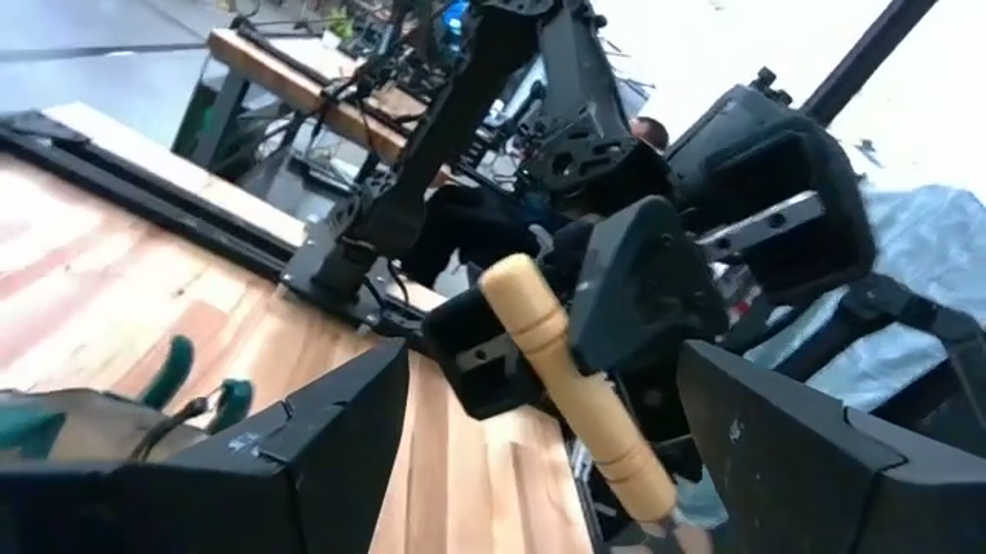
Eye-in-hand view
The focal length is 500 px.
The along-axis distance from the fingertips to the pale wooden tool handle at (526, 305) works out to 0.044 metres.
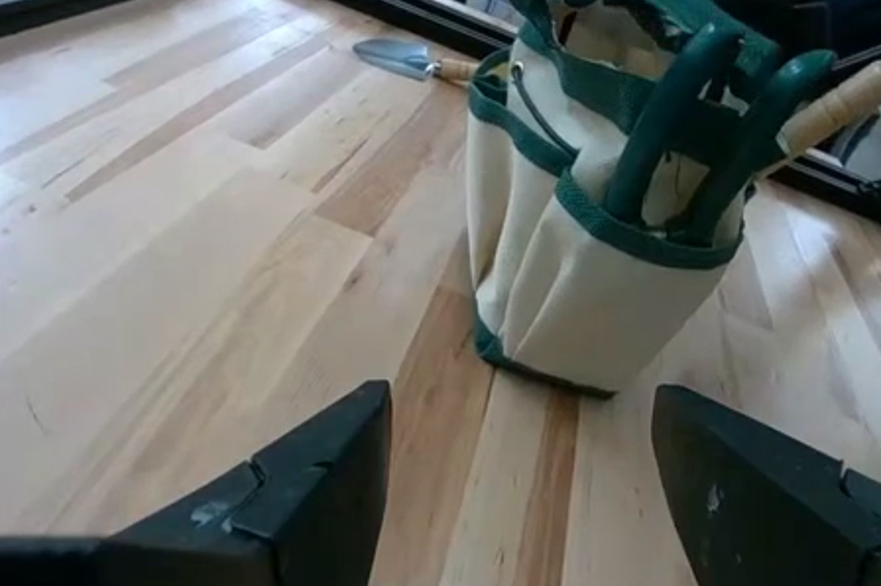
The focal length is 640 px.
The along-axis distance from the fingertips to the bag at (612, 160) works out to 0.141 metres.
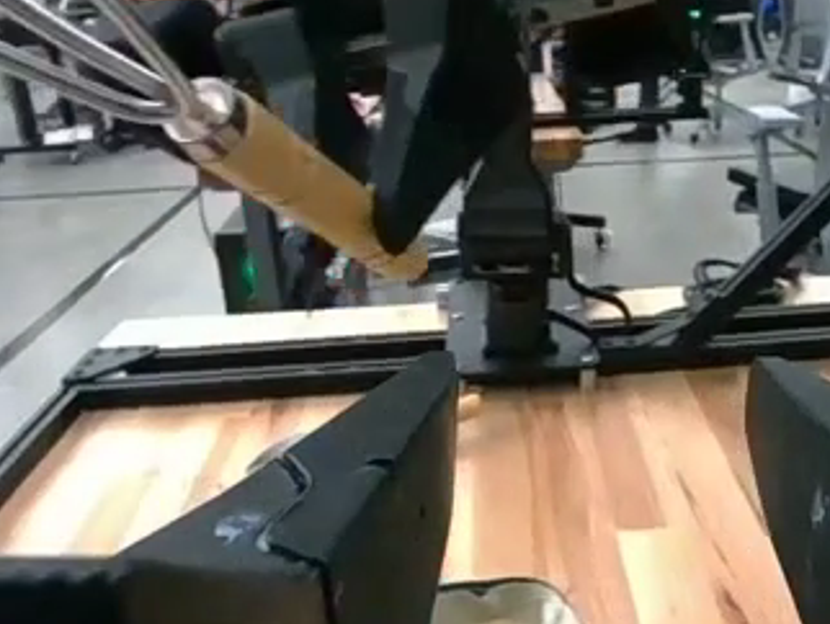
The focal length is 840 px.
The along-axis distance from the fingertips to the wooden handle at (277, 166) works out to 0.083 metres.
